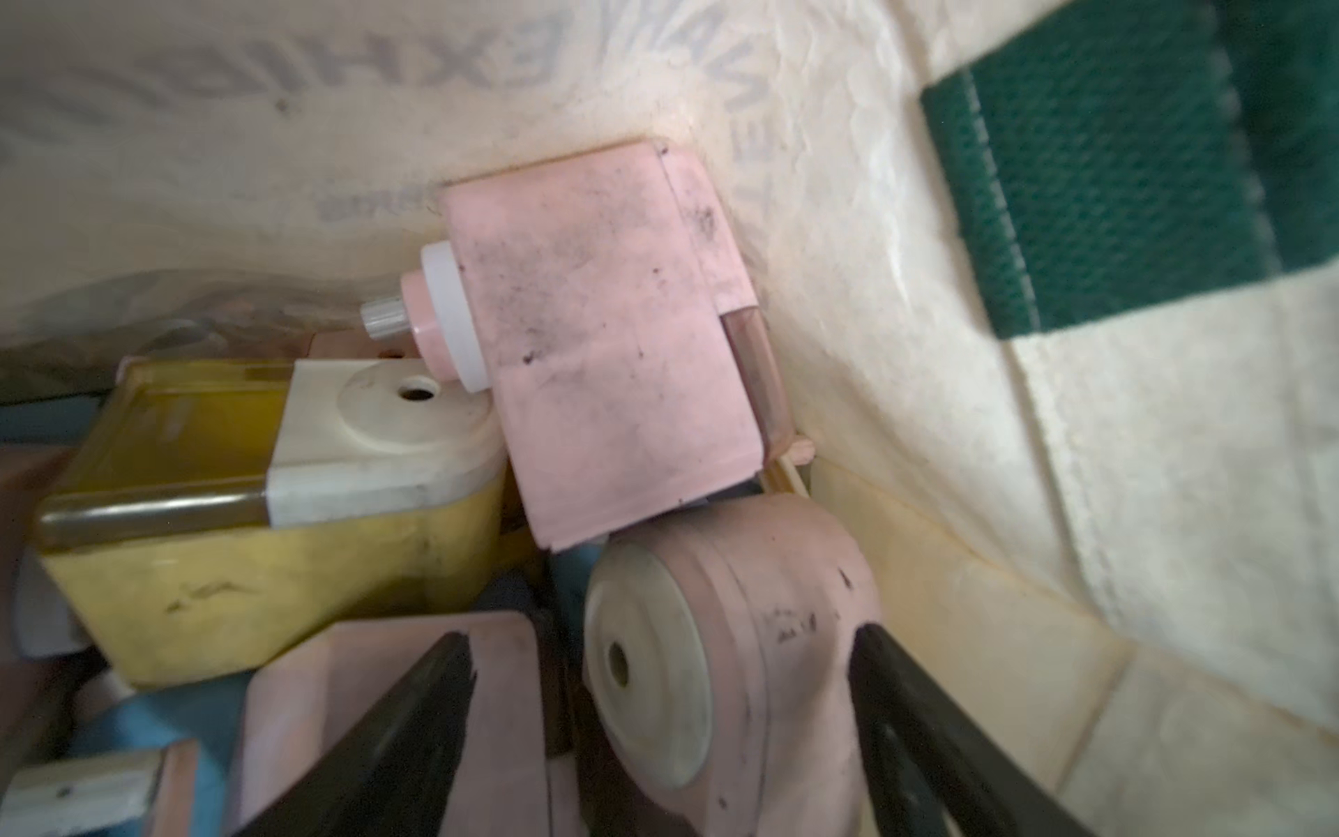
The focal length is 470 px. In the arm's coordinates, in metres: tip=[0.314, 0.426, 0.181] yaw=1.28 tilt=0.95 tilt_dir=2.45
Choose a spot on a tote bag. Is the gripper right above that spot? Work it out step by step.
Tote bag: pixel (943, 377)
Going straight down, the gripper lands at: (617, 658)
Offset right in the picture ≈ 0.043 m
Offset up in the picture ≈ 0.052 m
Picture right, in the arm's axes = (cos(yaw), sin(yaw)) = (cos(1.28), sin(1.28)) = (0.287, 0.958)
Picture up, in the arm's axes = (-sin(yaw), cos(yaw)) = (-0.958, 0.287)
Move = offset right × picture right + offset up × picture up = 0.043 × (0.287, 0.958) + 0.052 × (-0.958, 0.287) = (-0.037, 0.056) m
Goal = tip + move = (0.314, 0.426) + (-0.037, 0.056) = (0.277, 0.482) m
Distance to move = √((-0.037)² + 0.056²) = 0.067 m
Lined up (within 0.02 m)? 0.067 ≥ 0.02, so no
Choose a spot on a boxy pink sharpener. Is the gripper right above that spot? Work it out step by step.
Boxy pink sharpener: pixel (609, 349)
Going straight down, the gripper lands at: (617, 658)
Offset right in the picture ≈ -0.018 m
Offset up in the picture ≈ 0.058 m
Picture right, in the arm's axes = (cos(yaw), sin(yaw)) = (cos(1.28), sin(1.28)) = (0.287, 0.958)
Picture up, in the arm's axes = (-sin(yaw), cos(yaw)) = (-0.958, 0.287)
Move = offset right × picture right + offset up × picture up = -0.018 × (0.287, 0.958) + 0.058 × (-0.958, 0.287) = (-0.061, -0.001) m
Goal = tip + move = (0.314, 0.426) + (-0.061, -0.001) = (0.253, 0.425) m
Distance to move = √((-0.061)² + (-0.001)²) = 0.061 m
Lined up (within 0.02 m)? 0.061 ≥ 0.02, so no
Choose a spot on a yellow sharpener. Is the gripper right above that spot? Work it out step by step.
Yellow sharpener: pixel (240, 579)
Going straight down, the gripper lands at: (617, 658)
Offset right in the picture ≈ -0.080 m
Offset up in the picture ≈ 0.016 m
Picture right, in the arm's axes = (cos(yaw), sin(yaw)) = (cos(1.28), sin(1.28)) = (0.287, 0.958)
Picture up, in the arm's axes = (-sin(yaw), cos(yaw)) = (-0.958, 0.287)
Move = offset right × picture right + offset up × picture up = -0.080 × (0.287, 0.958) + 0.016 × (-0.958, 0.287) = (-0.038, -0.072) m
Goal = tip + move = (0.314, 0.426) + (-0.038, -0.072) = (0.276, 0.354) m
Distance to move = √((-0.038)² + (-0.072)²) = 0.081 m
Lined up (within 0.02 m)? 0.081 ≥ 0.02, so no
